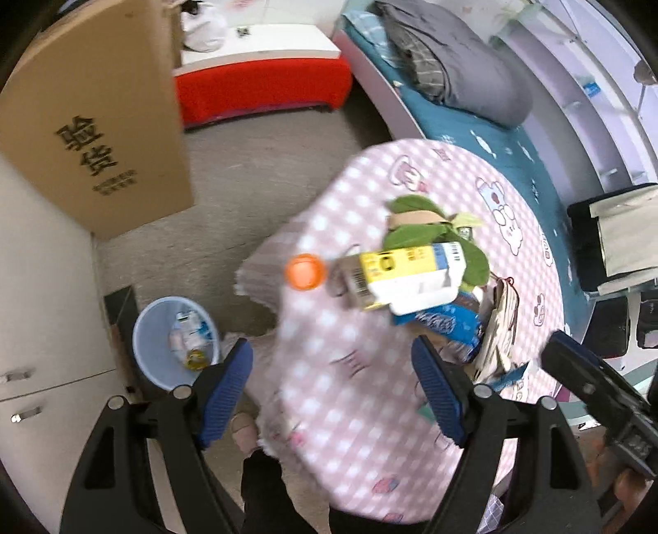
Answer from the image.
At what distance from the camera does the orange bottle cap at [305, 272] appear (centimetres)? Around 20.2 cm
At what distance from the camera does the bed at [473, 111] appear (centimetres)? Around 82.8 cm
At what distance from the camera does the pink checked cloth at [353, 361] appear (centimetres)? Around 21.0 cm
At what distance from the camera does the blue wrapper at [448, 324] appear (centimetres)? Around 21.0 cm
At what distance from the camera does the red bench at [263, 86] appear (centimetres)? Around 77.2 cm
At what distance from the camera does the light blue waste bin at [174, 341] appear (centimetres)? Around 68.7 cm
